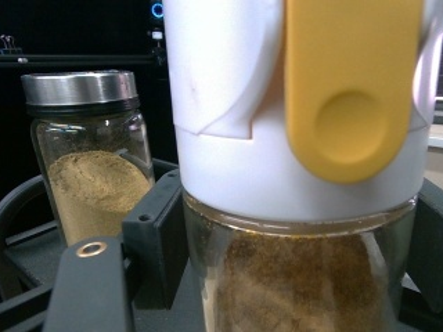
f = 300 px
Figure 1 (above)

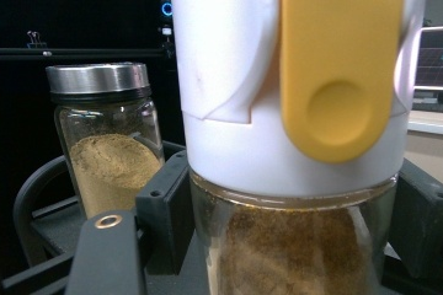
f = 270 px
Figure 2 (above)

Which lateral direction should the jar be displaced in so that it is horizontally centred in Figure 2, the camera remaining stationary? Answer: Right
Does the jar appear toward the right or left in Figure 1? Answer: Left
